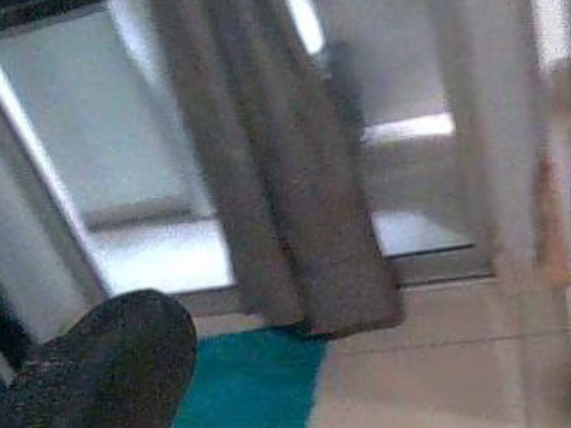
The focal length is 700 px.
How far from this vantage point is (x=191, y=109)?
3.899 ft

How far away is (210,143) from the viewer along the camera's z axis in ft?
3.96

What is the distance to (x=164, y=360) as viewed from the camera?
87mm

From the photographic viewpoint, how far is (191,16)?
1105 mm

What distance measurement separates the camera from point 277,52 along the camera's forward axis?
112.2cm

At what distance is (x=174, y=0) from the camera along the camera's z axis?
1108mm

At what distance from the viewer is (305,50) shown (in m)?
1.12

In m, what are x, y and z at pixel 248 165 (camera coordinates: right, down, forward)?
(-0.059, -0.079, 1.215)

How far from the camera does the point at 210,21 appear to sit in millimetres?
1122

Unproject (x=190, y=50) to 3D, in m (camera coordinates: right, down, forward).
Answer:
(-0.145, -0.252, 1.139)

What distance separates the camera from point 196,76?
1.16m
